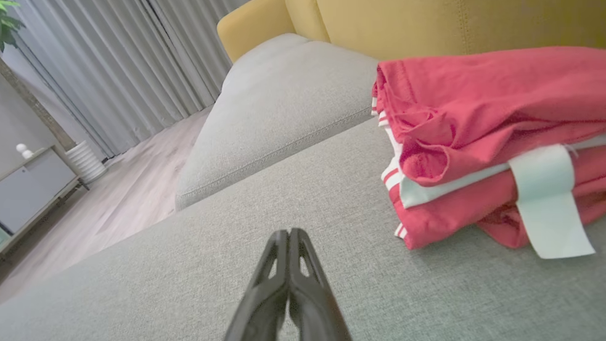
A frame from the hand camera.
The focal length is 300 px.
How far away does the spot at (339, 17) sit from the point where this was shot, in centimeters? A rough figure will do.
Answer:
Close to 114 cm.
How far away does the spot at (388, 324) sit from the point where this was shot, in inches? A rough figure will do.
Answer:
6 in or so.
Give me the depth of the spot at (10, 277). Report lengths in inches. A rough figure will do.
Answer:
I'd say 66 in.
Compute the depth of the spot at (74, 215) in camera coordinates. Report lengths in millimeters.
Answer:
Roughly 2204 mm from the viewpoint.
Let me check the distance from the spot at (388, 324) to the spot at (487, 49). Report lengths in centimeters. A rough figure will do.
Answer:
About 50 cm, straight-line.
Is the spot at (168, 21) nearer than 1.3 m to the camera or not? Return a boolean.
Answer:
false
